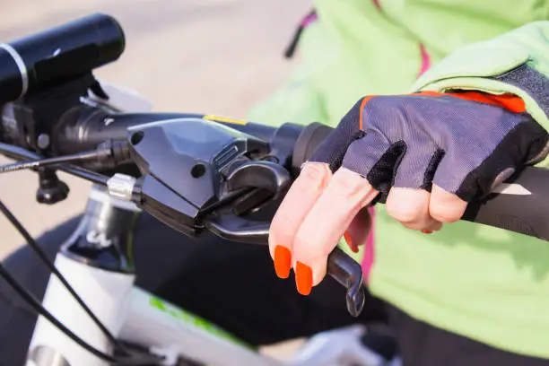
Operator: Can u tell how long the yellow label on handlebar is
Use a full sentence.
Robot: The estimated length of the yellow label on handlebar is 31 mm.
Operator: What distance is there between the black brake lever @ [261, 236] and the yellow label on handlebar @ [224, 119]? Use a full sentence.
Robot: Between the black brake lever @ [261, 236] and the yellow label on handlebar @ [224, 119], the distance is 132 mm.
